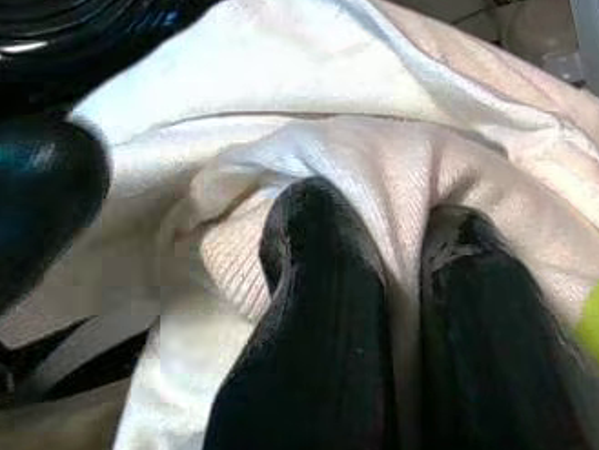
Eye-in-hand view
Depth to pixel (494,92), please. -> ~12.1 centimeters.
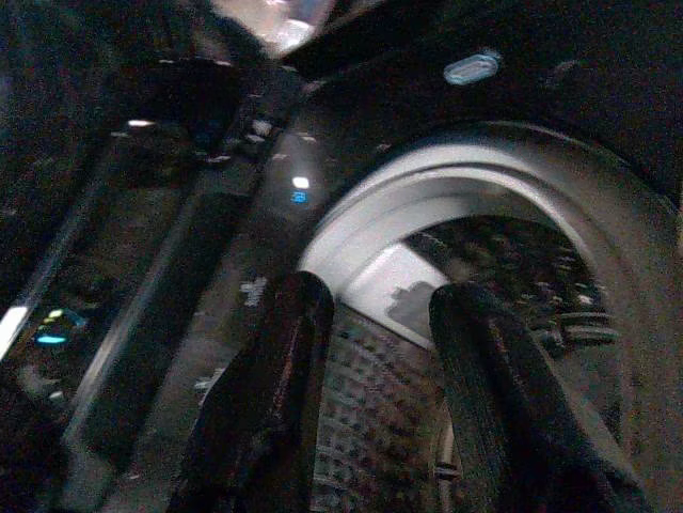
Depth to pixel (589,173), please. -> ~28.4 centimeters.
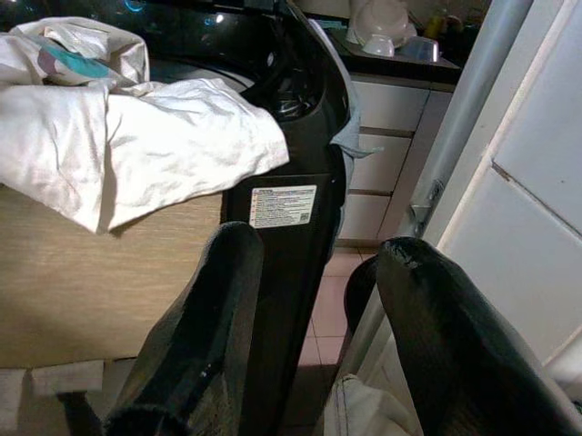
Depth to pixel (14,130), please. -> ~24.2 centimeters.
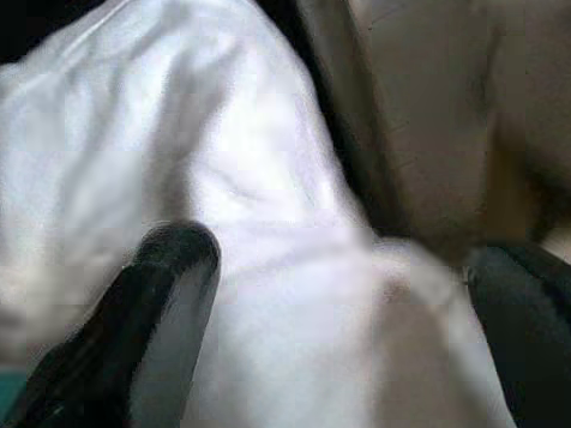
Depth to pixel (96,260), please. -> ~15.3 centimeters.
